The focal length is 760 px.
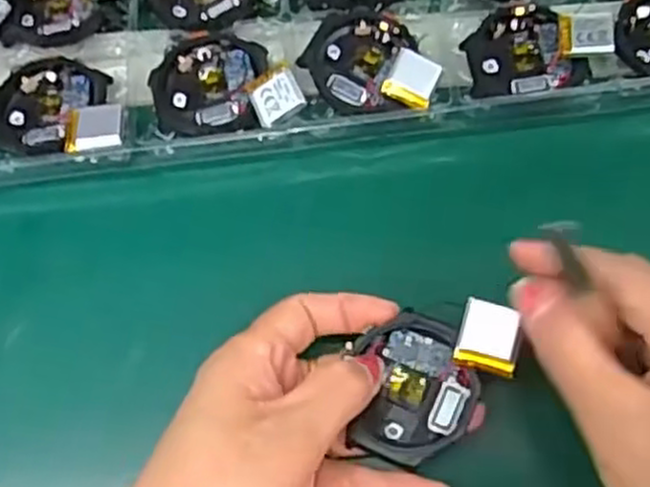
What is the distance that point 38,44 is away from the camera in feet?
1.179

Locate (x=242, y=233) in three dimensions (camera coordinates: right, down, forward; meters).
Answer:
(-0.036, -0.004, 0.335)

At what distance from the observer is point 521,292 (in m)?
0.249

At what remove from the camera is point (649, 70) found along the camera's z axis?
0.322m

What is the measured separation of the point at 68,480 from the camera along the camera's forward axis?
306 millimetres

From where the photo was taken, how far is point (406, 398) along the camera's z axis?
273 mm

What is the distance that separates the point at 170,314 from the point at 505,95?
6.82 inches

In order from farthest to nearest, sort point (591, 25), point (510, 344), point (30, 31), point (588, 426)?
1. point (30, 31)
2. point (591, 25)
3. point (510, 344)
4. point (588, 426)

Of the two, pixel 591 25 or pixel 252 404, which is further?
pixel 591 25

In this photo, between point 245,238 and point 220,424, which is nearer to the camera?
point 220,424

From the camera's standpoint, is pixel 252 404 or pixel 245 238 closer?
pixel 252 404

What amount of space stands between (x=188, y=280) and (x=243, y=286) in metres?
0.025

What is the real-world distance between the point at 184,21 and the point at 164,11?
0.012 metres

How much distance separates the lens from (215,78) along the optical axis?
34.5cm

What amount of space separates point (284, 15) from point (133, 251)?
0.413 feet

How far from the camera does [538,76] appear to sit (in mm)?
327

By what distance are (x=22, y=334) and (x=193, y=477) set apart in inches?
5.13

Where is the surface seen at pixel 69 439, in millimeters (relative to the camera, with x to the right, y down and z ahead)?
(-101, 78, 311)

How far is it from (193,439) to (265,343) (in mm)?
42

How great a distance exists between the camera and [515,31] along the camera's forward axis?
1.105ft

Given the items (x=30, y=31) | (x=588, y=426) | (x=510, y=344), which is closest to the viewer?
(x=588, y=426)

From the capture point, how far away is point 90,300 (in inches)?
12.85

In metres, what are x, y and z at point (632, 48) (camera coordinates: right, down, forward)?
(0.138, -0.088, 0.328)
